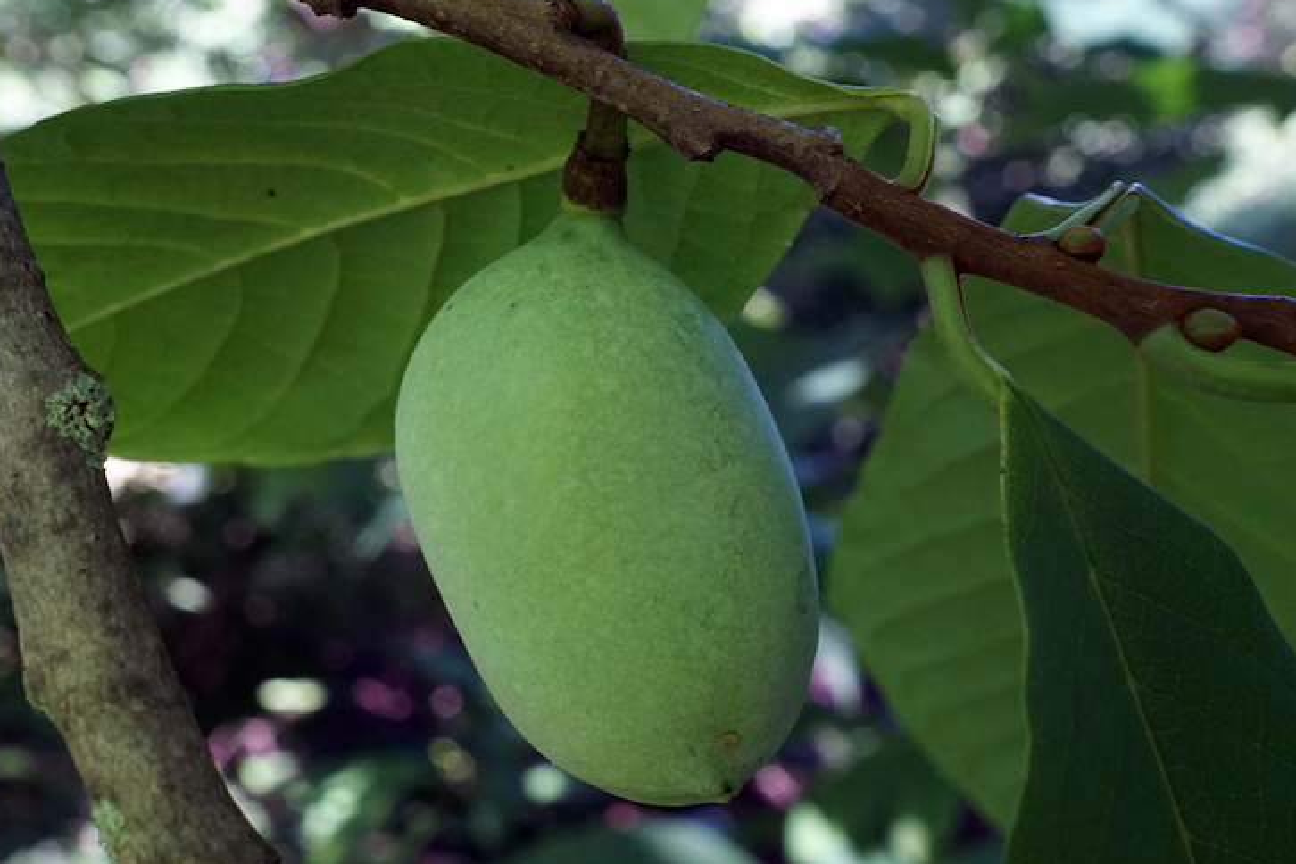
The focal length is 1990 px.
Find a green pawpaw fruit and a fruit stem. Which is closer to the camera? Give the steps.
Green pawpaw fruit: pixel (611, 515), depth ~ 25.8 cm
Fruit stem: pixel (600, 116), depth ~ 28.9 cm
Comparison: 25.8 < 28.9
Answer: green pawpaw fruit
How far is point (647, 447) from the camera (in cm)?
26.2
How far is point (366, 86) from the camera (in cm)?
30.0
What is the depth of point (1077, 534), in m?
0.272
